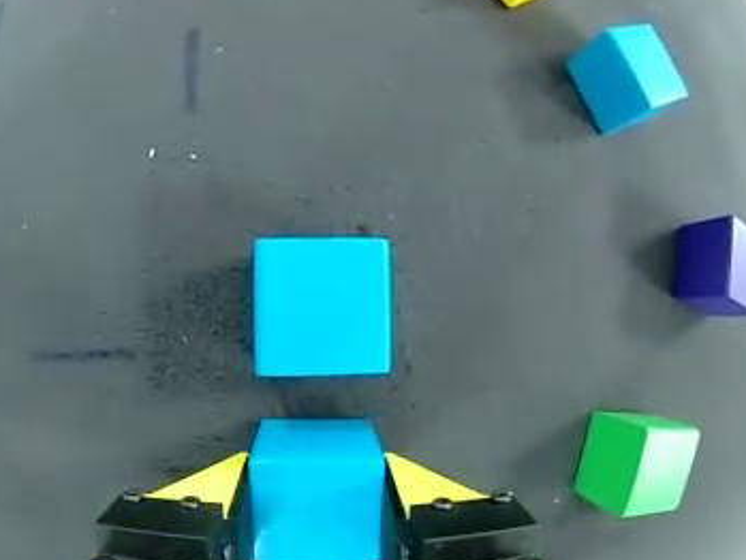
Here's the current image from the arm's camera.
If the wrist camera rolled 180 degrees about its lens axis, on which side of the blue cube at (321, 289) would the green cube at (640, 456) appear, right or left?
left
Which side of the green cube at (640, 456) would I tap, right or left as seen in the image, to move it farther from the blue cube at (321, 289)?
left
